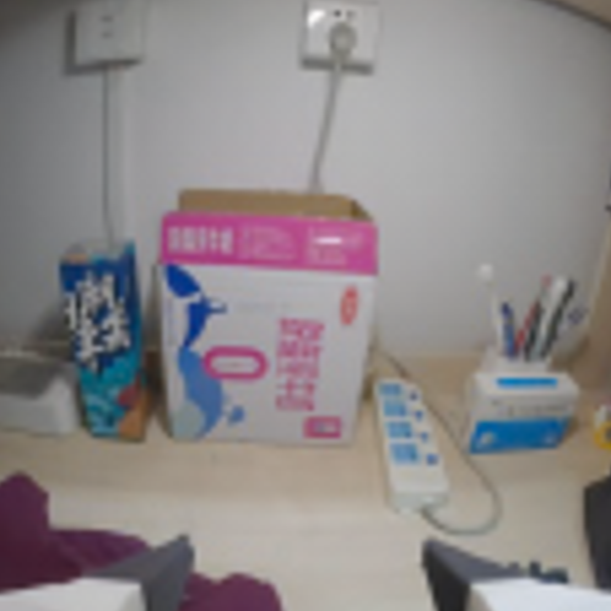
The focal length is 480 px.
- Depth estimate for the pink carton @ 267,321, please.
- Around 0.489 m.
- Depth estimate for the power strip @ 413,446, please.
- Around 0.522 m.
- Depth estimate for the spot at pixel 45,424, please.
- Around 0.516 m.
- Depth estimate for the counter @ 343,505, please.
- Around 0.474 m.
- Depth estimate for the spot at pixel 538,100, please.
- Around 0.570 m.
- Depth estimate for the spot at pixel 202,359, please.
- Around 0.506 m.
